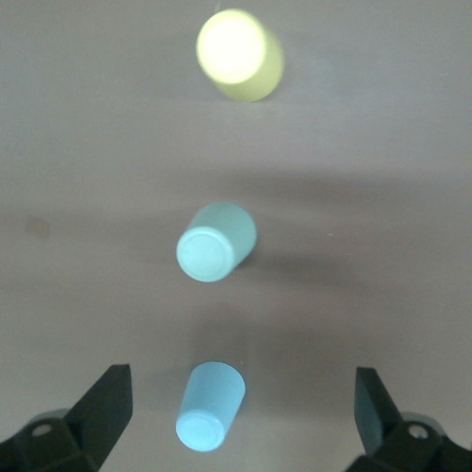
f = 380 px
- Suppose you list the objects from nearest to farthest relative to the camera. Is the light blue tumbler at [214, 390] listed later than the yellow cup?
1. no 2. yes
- 2.
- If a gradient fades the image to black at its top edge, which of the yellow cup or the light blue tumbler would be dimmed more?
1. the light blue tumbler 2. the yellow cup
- 2.
